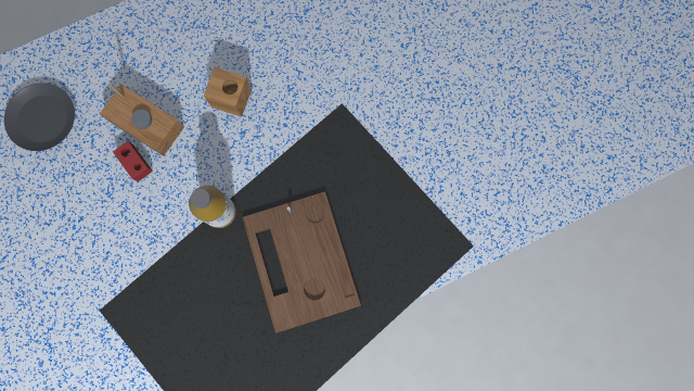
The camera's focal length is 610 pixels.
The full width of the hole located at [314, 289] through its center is 4 centimetres.
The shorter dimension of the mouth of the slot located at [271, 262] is 3 centimetres.
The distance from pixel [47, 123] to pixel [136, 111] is 19 centimetres.
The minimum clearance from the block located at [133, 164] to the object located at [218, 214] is 12 centimetres.
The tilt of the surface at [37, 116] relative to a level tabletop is 0 degrees.
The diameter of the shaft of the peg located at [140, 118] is 3 centimetres.
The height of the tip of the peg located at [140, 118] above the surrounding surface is 1 centimetre.
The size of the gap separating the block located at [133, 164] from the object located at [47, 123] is 10 centimetres.
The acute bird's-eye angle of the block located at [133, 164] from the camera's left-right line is 53 degrees.
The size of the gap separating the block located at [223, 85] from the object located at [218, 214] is 15 centimetres.
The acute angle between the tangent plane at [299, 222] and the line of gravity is 90 degrees.
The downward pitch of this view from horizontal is 80 degrees.
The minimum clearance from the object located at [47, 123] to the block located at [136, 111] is 6 centimetres.
